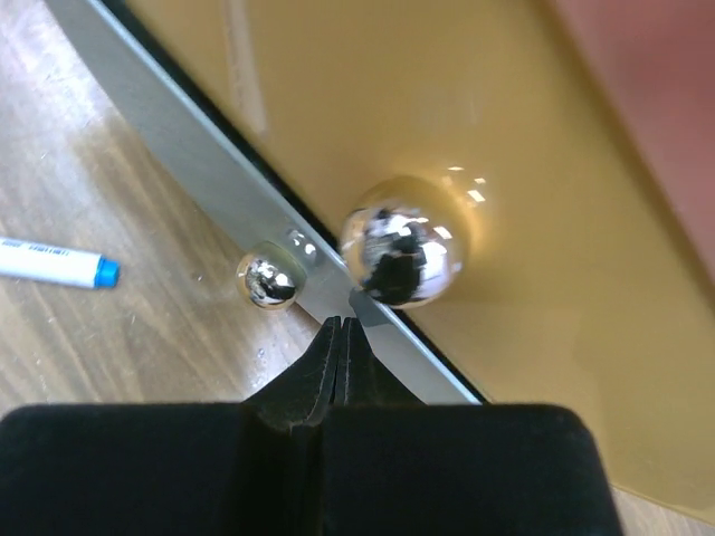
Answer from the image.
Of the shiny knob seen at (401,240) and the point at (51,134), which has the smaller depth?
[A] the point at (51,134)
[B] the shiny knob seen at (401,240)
[B] the shiny knob seen at (401,240)
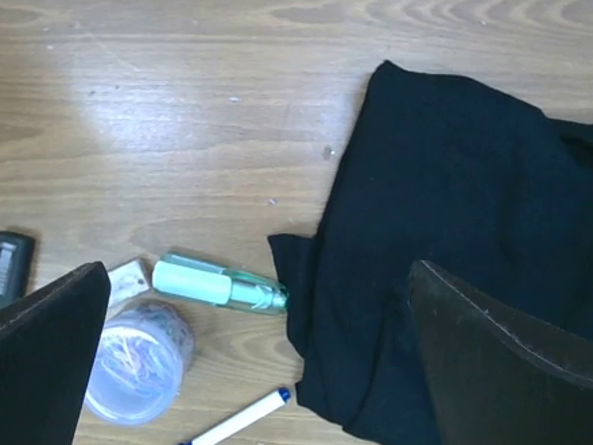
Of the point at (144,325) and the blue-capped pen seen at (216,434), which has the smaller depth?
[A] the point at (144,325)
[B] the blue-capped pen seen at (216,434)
[A] the point at (144,325)
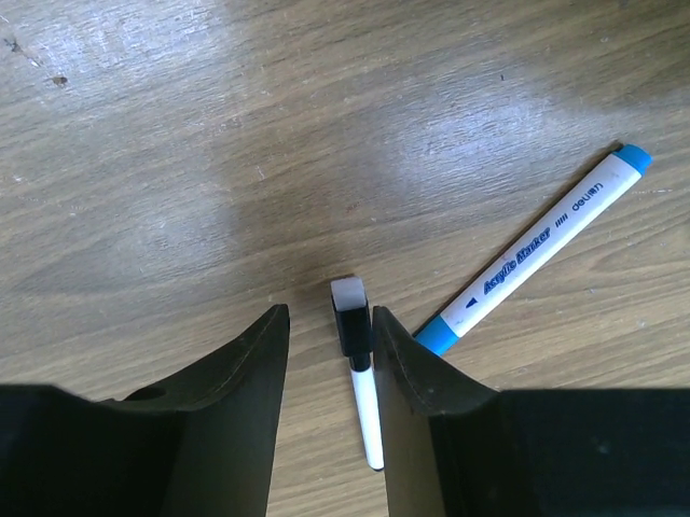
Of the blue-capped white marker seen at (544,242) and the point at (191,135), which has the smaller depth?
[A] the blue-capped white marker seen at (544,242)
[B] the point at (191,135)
[B] the point at (191,135)
